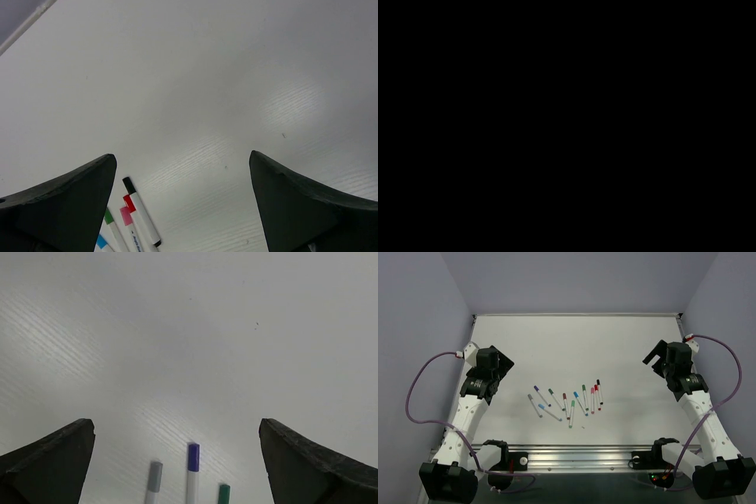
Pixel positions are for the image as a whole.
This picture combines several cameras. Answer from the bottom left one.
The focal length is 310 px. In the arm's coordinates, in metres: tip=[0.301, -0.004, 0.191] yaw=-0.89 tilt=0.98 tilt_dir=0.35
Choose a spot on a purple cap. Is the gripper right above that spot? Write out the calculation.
Purple cap: pixel (193, 455)
Where the gripper would land: (108, 409)
Offset right in the image ~ 0.095 m
Offset up in the image ~ -0.055 m
Image right, in the arm's axes = (cos(yaw), sin(yaw)) = (cos(-0.89), sin(-0.89)) = (0.629, -0.777)
Image up, in the arm's axes = (-sin(yaw), cos(yaw)) = (0.777, 0.629)
Move = offset right * image right + offset up * image up = 0.095 * (0.629, -0.777) + (-0.055) * (0.777, 0.629) = (0.017, -0.108) m
Goal = tip + move = (0.301, -0.004) + (0.017, -0.108) = (0.318, -0.112) m
Distance to move = sqrt(0.017**2 + (-0.108)**2) = 0.109 m
Lined up (within 0.02 m)? 0.109 >= 0.02, so no
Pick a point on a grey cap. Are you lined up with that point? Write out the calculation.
Grey cap: pixel (155, 474)
Where the gripper would land: (108, 409)
Offset right in the image ~ 0.050 m
Offset up in the image ~ -0.072 m
Image right, in the arm's axes = (cos(yaw), sin(yaw)) = (cos(-0.89), sin(-0.89)) = (0.629, -0.777)
Image up, in the arm's axes = (-sin(yaw), cos(yaw)) = (0.777, 0.629)
Move = offset right * image right + offset up * image up = 0.050 * (0.629, -0.777) + (-0.072) * (0.777, 0.629) = (-0.024, -0.084) m
Goal = tip + move = (0.301, -0.004) + (-0.024, -0.084) = (0.277, -0.088) m
Distance to move = sqrt((-0.024)**2 + (-0.084)**2) = 0.087 m
Lined up (within 0.02 m)? 0.087 >= 0.02, so no
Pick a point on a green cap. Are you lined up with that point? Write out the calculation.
Green cap: pixel (224, 496)
Where the gripper would land: (108, 409)
Offset right in the image ~ 0.136 m
Offset up in the image ~ -0.108 m
Image right, in the arm's axes = (cos(yaw), sin(yaw)) = (cos(-0.89), sin(-0.89)) = (0.629, -0.777)
Image up, in the arm's axes = (-sin(yaw), cos(yaw)) = (0.777, 0.629)
Move = offset right * image right + offset up * image up = 0.136 * (0.629, -0.777) + (-0.108) * (0.777, 0.629) = (0.002, -0.174) m
Goal = tip + move = (0.301, -0.004) + (0.002, -0.174) = (0.303, -0.178) m
Distance to move = sqrt(0.002**2 + (-0.174)**2) = 0.174 m
Lined up (within 0.02 m)? 0.174 >= 0.02, so no
